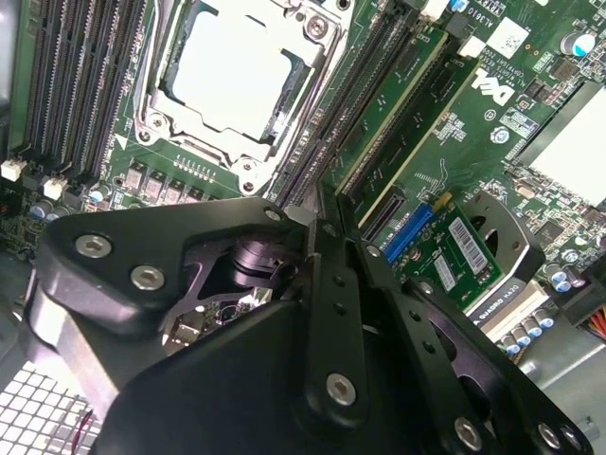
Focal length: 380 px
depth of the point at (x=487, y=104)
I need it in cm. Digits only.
16.8
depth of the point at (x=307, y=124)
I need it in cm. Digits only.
17.6
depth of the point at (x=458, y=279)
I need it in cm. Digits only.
15.0
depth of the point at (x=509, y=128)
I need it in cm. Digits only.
17.3
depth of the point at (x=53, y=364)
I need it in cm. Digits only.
7.4
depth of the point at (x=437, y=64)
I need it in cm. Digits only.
15.6
